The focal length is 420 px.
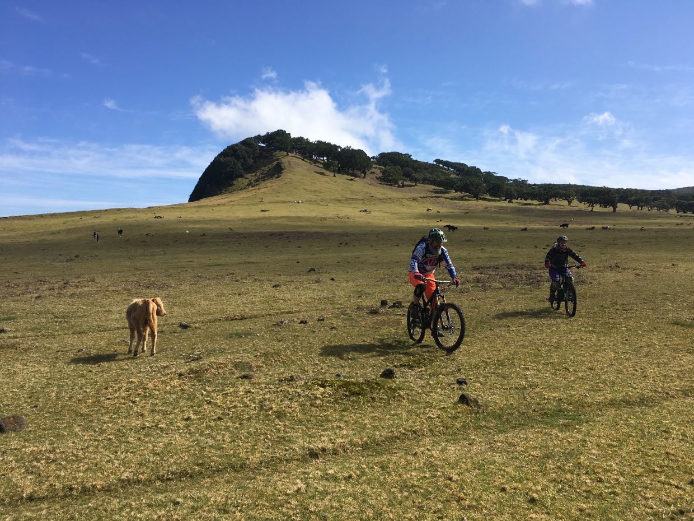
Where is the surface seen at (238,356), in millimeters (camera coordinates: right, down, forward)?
(-2320, 2044, 8938)

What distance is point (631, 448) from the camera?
5.04 m

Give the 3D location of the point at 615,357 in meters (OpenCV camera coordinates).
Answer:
(5.32, 1.91, 8.27)

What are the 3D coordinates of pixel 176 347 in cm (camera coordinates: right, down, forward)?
(-404, 205, 990)

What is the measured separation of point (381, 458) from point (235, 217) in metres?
60.8

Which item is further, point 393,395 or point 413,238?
point 413,238

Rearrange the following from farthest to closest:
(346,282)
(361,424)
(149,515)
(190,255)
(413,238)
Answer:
1. (413,238)
2. (190,255)
3. (346,282)
4. (361,424)
5. (149,515)

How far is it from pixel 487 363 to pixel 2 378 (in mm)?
9186

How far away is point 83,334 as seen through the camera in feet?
36.5

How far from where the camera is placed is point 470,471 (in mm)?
4668

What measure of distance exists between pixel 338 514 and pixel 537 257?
2541 cm

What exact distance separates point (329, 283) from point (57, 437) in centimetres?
1373

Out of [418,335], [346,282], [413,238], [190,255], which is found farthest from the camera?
[413,238]

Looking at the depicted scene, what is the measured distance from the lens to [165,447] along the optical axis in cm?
532

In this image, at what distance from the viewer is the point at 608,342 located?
928cm

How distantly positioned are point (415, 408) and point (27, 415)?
5.84 metres

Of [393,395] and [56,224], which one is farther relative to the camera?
[56,224]

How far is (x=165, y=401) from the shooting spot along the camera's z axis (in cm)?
668

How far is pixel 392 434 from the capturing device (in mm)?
5547

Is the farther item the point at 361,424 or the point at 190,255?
the point at 190,255

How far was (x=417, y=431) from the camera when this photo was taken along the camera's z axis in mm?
5633

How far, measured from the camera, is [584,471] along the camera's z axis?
462cm

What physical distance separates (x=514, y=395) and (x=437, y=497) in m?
2.98
